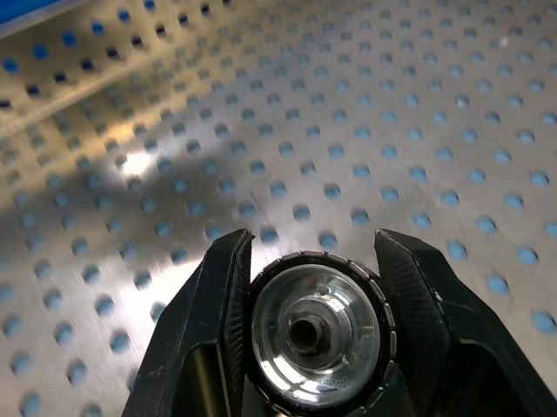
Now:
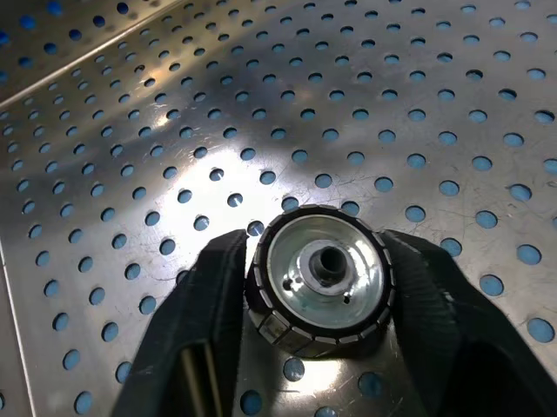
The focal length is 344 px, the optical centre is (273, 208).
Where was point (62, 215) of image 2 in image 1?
out of view
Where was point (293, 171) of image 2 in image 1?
hidden
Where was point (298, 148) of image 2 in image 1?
hidden
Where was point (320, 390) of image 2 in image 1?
out of view
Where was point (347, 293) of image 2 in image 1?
moved
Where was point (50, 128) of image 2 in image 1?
out of view
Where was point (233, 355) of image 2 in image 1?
on the gripper
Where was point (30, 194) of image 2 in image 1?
out of view
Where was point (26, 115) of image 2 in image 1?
out of view
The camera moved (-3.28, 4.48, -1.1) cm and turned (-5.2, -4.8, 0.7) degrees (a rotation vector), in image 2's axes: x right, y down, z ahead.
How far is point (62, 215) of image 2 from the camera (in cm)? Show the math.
Same point in image 1: out of view, so can't triangulate
Estimated depth ≈ 14.9 cm
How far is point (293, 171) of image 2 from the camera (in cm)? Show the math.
Same point in image 1: hidden, so can't triangulate
Estimated depth ≈ 14.1 cm
